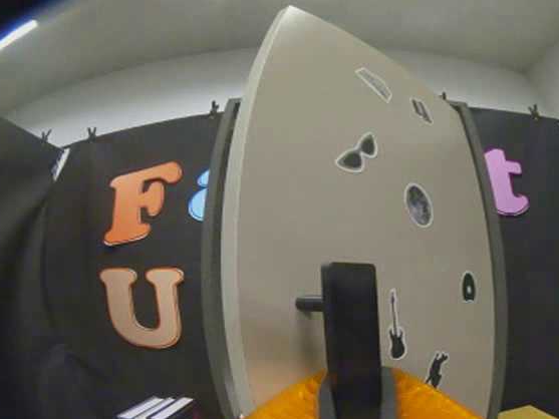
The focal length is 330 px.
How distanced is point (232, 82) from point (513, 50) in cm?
234.0

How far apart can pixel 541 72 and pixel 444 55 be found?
936mm

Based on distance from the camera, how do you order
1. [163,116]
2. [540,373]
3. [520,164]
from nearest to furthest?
[540,373] < [520,164] < [163,116]

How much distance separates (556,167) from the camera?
0.884 metres

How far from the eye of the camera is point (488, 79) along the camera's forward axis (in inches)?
86.43

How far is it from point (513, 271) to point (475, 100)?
1955 millimetres

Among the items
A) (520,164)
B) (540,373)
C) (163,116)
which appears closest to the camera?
(540,373)

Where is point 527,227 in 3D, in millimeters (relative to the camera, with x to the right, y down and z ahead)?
(768, 35, 820)

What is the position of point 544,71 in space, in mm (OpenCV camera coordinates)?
(2164, -1584, 1977)

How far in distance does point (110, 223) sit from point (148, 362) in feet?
1.734

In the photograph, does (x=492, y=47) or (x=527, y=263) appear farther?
(x=492, y=47)

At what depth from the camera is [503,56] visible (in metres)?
2.144

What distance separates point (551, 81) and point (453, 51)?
0.913m

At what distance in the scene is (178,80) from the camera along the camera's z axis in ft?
7.049

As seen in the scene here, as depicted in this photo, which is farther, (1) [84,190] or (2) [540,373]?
(1) [84,190]

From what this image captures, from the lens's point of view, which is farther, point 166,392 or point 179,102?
point 179,102

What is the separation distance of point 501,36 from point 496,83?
52.2cm

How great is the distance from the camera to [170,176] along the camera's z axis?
105.0 centimetres

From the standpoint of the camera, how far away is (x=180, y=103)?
81.59 inches

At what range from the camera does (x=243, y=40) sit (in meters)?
2.138

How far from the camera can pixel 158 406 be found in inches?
20.88

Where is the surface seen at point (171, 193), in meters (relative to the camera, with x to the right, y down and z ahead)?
(-0.350, -0.066, 1.021)

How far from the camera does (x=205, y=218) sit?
0.439m
